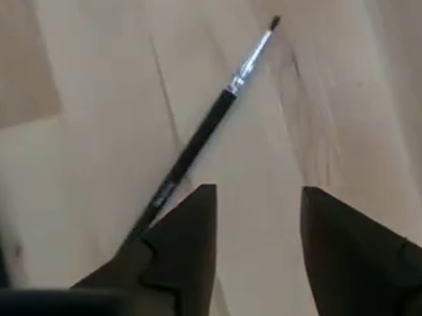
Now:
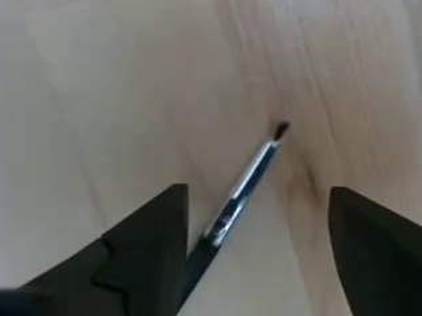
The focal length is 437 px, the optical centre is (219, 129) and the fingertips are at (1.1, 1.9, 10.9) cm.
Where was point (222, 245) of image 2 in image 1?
[237, 96]
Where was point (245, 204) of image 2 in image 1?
[252, 71]
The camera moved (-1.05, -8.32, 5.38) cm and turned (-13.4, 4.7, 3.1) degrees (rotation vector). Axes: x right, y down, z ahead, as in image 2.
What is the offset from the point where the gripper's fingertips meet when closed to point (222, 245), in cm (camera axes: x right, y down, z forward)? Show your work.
Match in image 1: (237, 96)
Lens distortion: small
With the camera's turn undone = (237, 96) rotated by (13.4, -4.7, -3.1) degrees = (196, -11)
Parallax in y = -11 − 245 = -256 px
Pixels from centre = -11 − 129 = -140 px
Depth = (focal length × move down − pixels from centre × move ahead) ÷ parallax = (437 × (-8.32) − (-140) × 5.38) ÷ (-256) = (-3635.84 − (-753.2)) ÷ (-256) = -2882.64 ÷ (-256) = 11.3 cm
Right of the camera = (x − centre x) × depth ÷ focal length = (222 − 219) × 11.3 ÷ 437 = 0.1 cm
Down from the camera = (y − centre y) × depth ÷ focal length = (245 − 129) × 11.3 ÷ 437 = 3.0 cm
From the fingertips = (right, down, depth) − fingertips = (0.1, 3.0, 11.3) − (1.1, 1.9, 10.9) = (-1.0, 1.1, 0.4) cm
Would the fingertips close on that exact spot? maybe
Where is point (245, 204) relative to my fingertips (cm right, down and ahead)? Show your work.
Match in image 1: (252, 71)
Lens distortion: small
With the camera's turn undone = (252, 71) rotated by (13.4, -4.7, -3.1) degrees = (211, -39)
Parallax in y = -39 − 204 = -243 px
Pixels from centre = -39 − 129 = -168 px
Depth = (focal length × move down − pixels from centre × move ahead) ÷ parallax = (437 × (-8.32) − (-168) × 5.38) ÷ (-243) = (-3635.84 − (-903.84)) ÷ (-243) = -2732 ÷ (-243) = 11.2 cm
Right of the camera = (x − centre x) × depth ÷ focal length = (245 − 219) × 11.2 ÷ 437 = 0.7 cm
Down from the camera = (y − centre y) × depth ÷ focal length = (204 − 129) × 11.2 ÷ 437 = 1.9 cm
From the fingertips = (right, down, depth) − fingertips = (0.7, 1.9, 11.2) − (1.1, 1.9, 10.9) = (-0.4, 0.0, 0.3) cm
Would the fingertips close on that exact spot? yes
